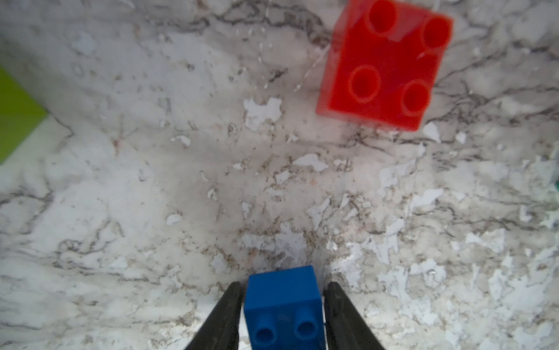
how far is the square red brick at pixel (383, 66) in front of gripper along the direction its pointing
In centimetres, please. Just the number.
0.5

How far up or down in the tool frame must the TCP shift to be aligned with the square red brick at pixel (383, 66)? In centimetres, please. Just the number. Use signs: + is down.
-9.0

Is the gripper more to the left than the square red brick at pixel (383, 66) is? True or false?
true

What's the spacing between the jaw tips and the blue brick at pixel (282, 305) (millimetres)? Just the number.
20

